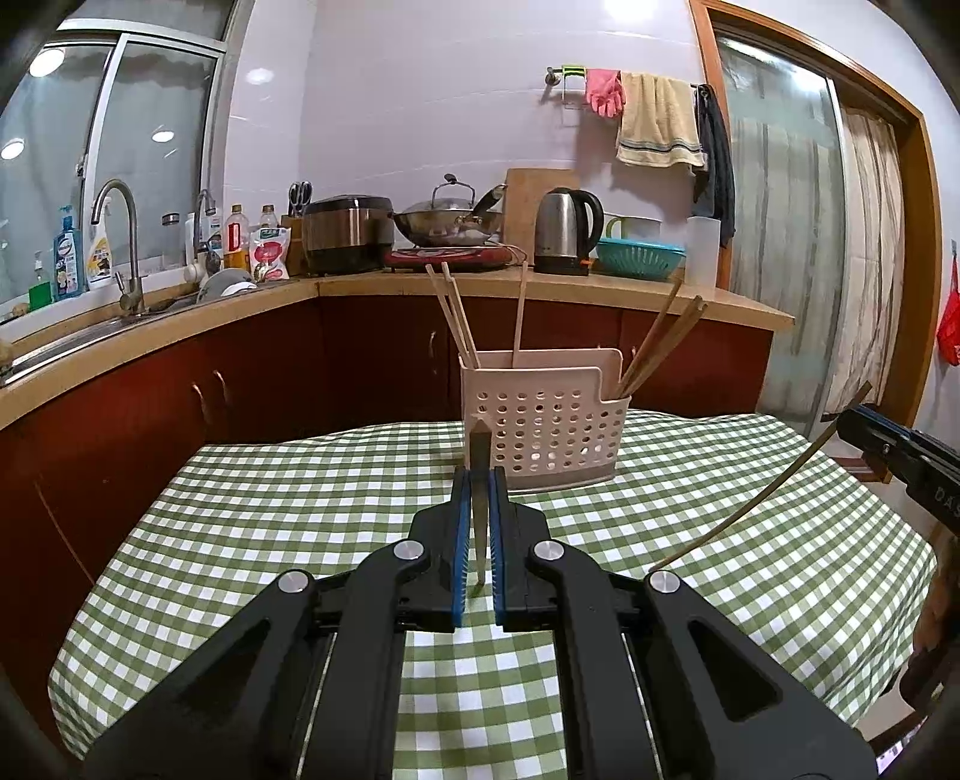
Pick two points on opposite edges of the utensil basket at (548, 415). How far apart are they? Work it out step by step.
Real span ≈ 15.1 cm
Opposite edges: (543, 349), (547, 487)
Span in pixels = sqrt((547 - 543)^2 + (487 - 349)^2) = 138 px
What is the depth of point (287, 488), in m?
0.382
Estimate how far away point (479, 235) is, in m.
0.933
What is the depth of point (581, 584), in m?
0.065
